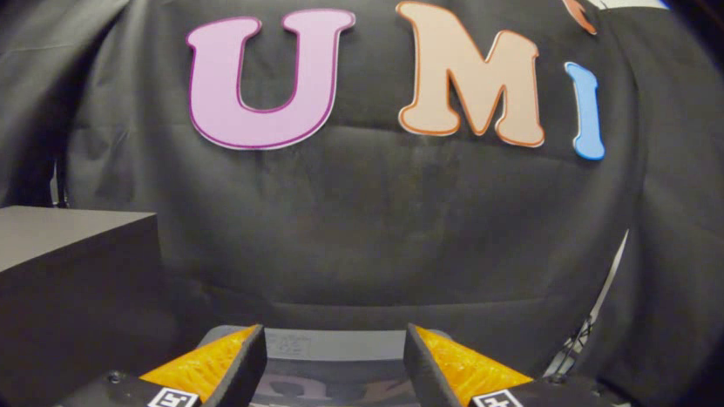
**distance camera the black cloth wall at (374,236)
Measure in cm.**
49.2

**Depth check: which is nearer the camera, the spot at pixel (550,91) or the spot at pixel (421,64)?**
spot at pixel (421,64)

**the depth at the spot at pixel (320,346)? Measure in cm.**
34.1

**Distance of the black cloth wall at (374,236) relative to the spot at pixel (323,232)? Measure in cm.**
8.8

